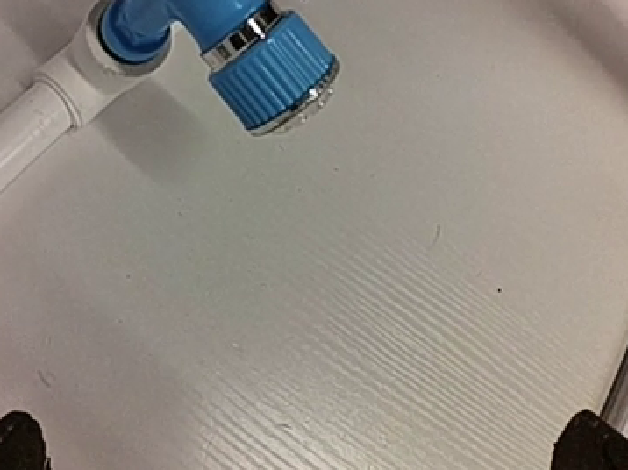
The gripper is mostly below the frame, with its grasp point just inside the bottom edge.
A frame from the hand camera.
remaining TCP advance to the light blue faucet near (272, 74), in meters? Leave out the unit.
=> 0.112
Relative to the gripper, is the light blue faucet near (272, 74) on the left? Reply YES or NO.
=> YES
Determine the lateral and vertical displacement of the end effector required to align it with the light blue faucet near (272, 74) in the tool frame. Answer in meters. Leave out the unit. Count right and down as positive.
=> (-0.011, -0.029)
